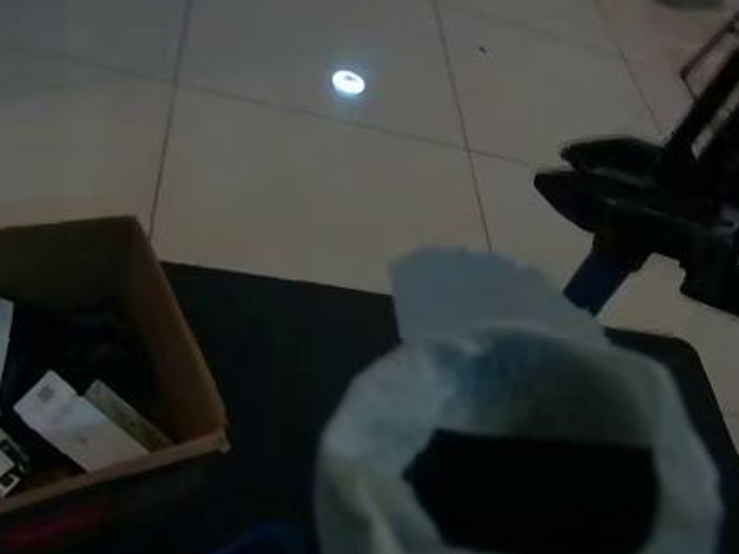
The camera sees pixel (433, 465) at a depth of 12.0 cm.
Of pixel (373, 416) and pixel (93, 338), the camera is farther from pixel (93, 338).
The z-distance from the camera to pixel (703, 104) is 27.8 cm.
